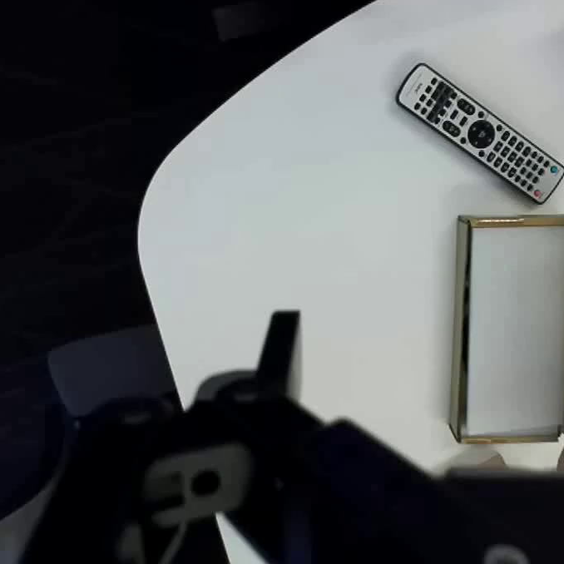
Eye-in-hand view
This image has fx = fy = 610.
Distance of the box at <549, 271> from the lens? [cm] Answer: 67.0 centimeters
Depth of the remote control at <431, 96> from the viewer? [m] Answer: 0.649 meters
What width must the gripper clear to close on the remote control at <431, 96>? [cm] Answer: 4.8 centimeters
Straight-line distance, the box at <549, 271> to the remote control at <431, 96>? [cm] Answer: 22.9 centimeters
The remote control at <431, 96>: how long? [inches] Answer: 8.1 inches
